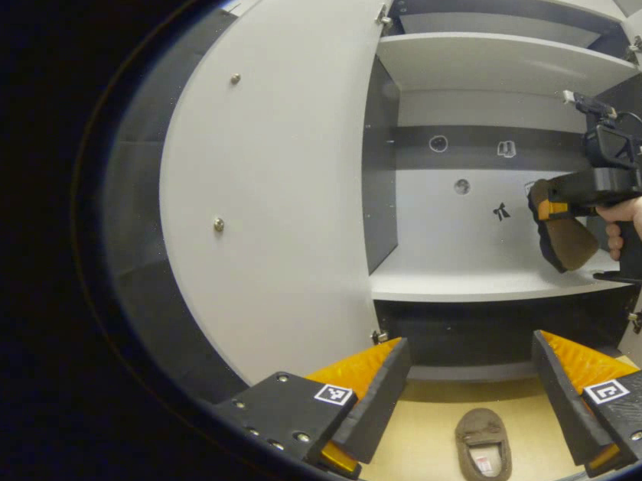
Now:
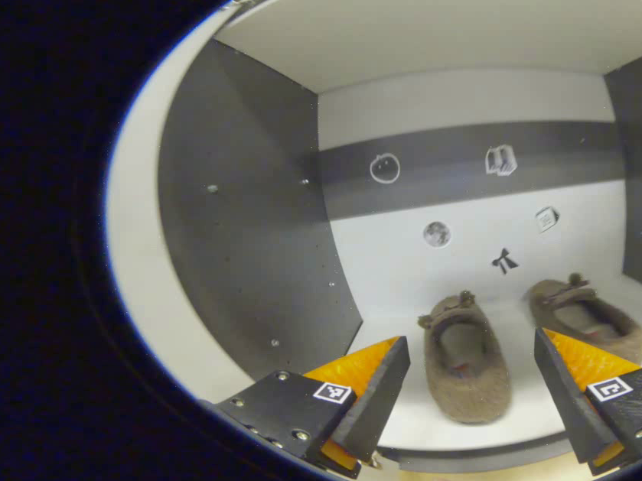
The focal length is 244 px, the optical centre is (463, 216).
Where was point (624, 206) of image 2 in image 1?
hidden
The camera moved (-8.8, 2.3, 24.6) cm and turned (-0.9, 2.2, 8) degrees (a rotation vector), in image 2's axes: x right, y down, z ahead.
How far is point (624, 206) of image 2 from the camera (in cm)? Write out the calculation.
Same point in image 1: hidden, so can't triangulate
Depth: about 39.4 cm
